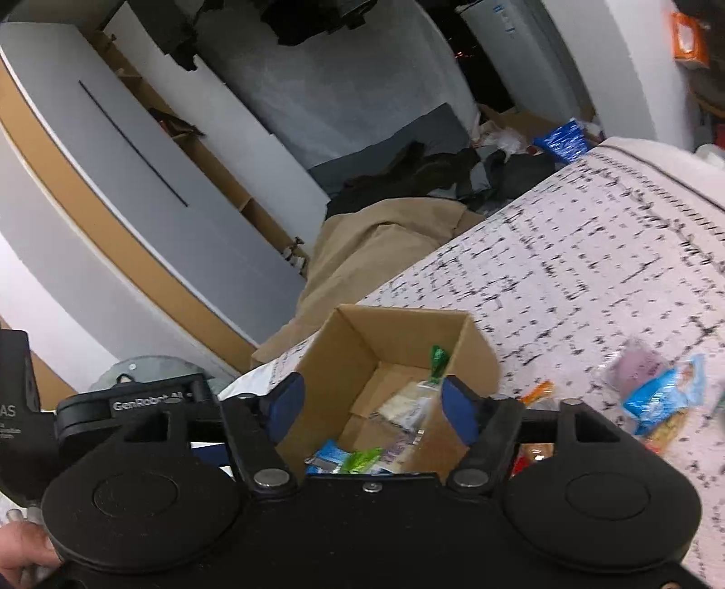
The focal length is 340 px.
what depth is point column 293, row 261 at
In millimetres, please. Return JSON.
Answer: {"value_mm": 1832}
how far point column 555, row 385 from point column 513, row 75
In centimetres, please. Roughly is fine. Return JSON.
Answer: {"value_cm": 142}
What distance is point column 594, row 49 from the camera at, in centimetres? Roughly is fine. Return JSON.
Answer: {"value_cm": 50}
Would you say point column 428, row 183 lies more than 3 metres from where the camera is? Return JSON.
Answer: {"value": false}
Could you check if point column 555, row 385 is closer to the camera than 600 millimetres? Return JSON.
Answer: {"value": true}
